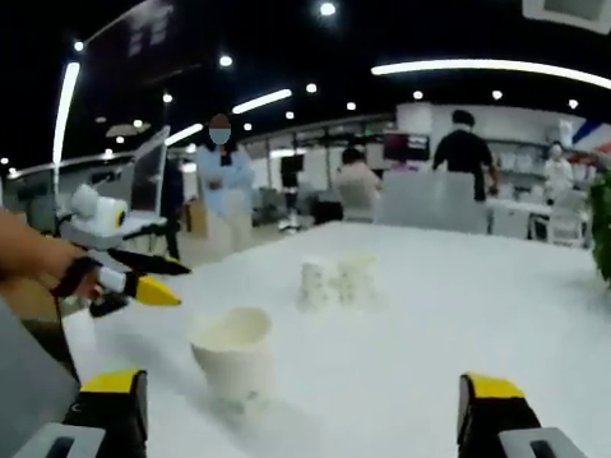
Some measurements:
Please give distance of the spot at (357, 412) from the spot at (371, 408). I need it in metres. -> 0.015 m
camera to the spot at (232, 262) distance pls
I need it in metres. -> 0.751 m
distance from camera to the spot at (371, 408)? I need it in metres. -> 0.218 m
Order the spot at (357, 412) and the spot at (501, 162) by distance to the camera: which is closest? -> The spot at (357, 412)
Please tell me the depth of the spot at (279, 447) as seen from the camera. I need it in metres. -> 0.177 m
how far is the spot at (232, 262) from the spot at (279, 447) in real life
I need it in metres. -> 0.611 m
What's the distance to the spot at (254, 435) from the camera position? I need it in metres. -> 0.190 m
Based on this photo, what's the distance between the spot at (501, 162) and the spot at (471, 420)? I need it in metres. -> 5.204 m
